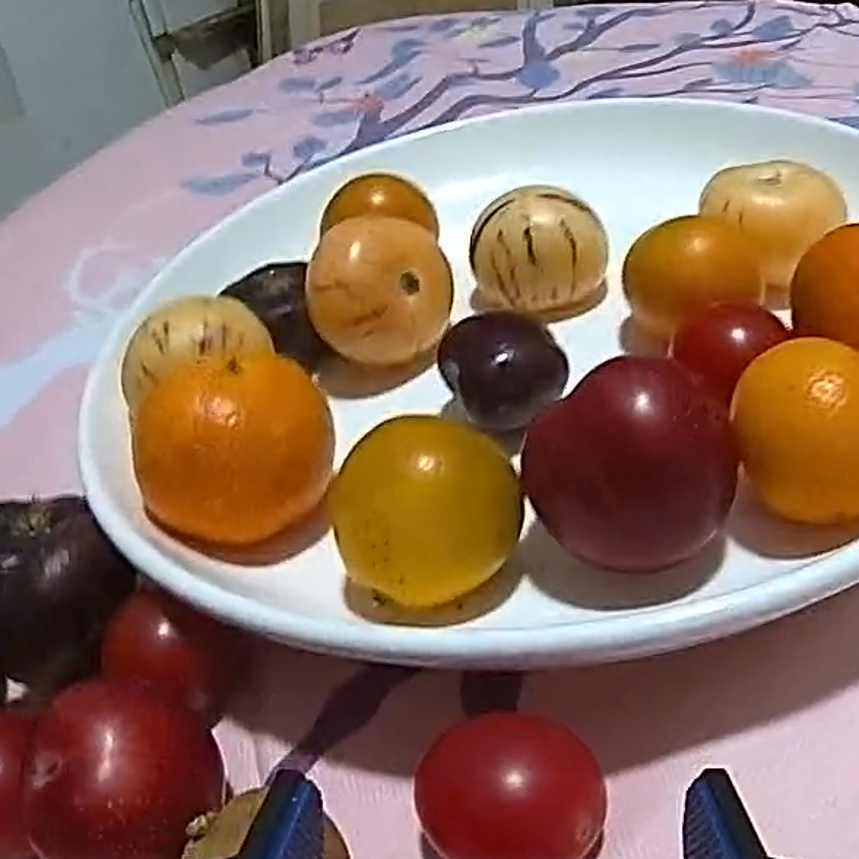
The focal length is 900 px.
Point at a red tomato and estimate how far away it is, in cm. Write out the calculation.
Pixel: (504, 792)
Opposite edges: (415, 800), (605, 800)
Size in the image = 605 - 415 = 190 px
Real size: about 3.0 cm
Distance from the camera = focal length * real size / size in the image = 900 * 3.0 / 190 = 14.2 cm
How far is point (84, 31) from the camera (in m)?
1.189
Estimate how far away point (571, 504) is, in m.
0.164
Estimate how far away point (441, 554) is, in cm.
16.6
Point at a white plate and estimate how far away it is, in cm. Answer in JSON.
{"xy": [634, 158], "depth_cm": 30.2}
